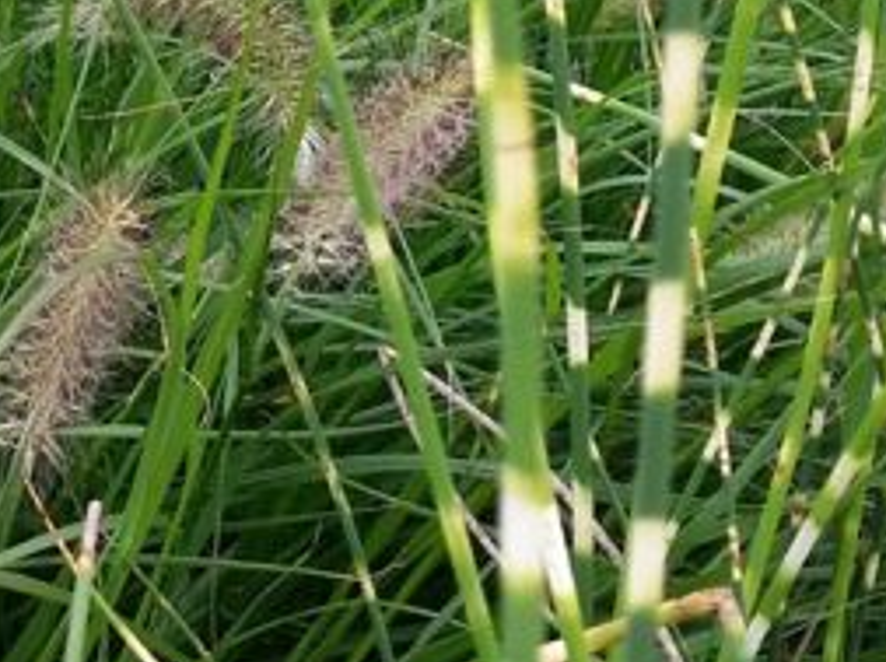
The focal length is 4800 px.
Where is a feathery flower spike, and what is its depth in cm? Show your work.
Location: (71, 327)
Opposite edges: (19, 471), (120, 183)
Size in the image = sqrt((120 - 19)**2 + (471 - 183)**2) = 305 px
Actual size ~ 7.2 cm
Depth = focal length * actual size / size in the image = 4800 * 7.2 / 305 = 113.3 cm
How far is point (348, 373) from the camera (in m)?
1.338
